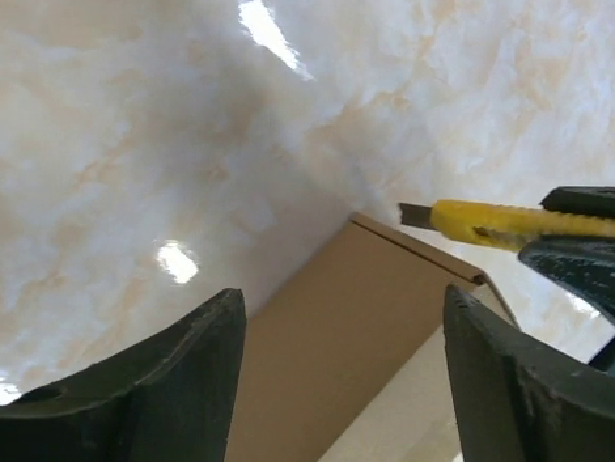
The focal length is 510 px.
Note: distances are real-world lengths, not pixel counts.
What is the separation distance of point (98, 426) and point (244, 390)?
0.146 metres

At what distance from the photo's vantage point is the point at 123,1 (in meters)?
0.189

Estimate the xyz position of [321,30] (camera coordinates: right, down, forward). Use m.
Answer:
(0.006, -0.086, 0.220)

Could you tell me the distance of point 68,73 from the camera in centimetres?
18.9

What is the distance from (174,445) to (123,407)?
2.4 cm

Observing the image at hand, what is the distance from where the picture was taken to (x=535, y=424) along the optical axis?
7.6cm

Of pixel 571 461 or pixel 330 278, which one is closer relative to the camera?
pixel 571 461

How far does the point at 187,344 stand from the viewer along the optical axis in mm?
101

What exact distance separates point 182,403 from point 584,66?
0.961 feet

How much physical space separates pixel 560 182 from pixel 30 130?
27.7cm

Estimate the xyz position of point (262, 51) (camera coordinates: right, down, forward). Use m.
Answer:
(-0.018, -0.074, 0.213)

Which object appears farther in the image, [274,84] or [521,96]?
[521,96]

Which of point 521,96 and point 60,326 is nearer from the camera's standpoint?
point 60,326

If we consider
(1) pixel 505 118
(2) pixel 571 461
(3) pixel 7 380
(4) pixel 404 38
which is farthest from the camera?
(1) pixel 505 118

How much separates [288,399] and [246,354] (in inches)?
1.69

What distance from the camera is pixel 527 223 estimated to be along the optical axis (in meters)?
0.161

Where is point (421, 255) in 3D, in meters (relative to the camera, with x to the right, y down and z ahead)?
(0.044, 0.010, 0.196)

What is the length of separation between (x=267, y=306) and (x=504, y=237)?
0.116 meters

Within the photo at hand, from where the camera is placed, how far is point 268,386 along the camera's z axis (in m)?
0.198

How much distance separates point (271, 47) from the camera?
214mm

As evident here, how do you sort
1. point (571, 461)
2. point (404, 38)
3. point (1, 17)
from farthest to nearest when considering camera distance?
1. point (404, 38)
2. point (1, 17)
3. point (571, 461)

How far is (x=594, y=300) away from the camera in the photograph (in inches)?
5.88

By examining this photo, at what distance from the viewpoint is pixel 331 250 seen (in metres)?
0.239
